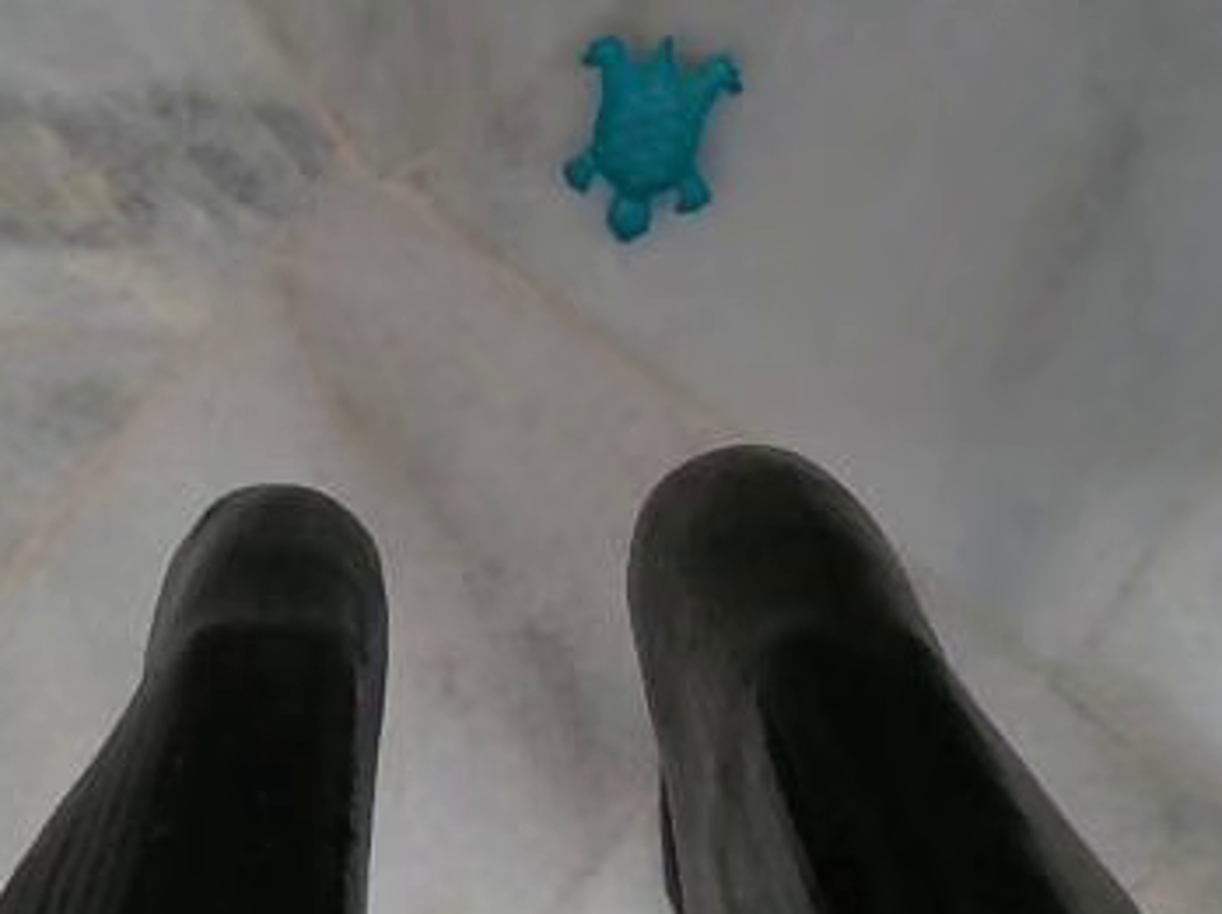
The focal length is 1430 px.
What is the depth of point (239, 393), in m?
0.693
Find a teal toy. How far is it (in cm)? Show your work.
Position in the image: (660, 106)
Edges: (616, 235), (671, 40)
Size in the image = sqrt((671 - 616)**2 + (235 - 40)**2) = 203 px
Real size ~ 9.3 cm
Depth = focal length * real size / size in the image = 1430 * 9.3 / 203 = 65.5 cm
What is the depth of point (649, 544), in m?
0.103
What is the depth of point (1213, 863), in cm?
62.8
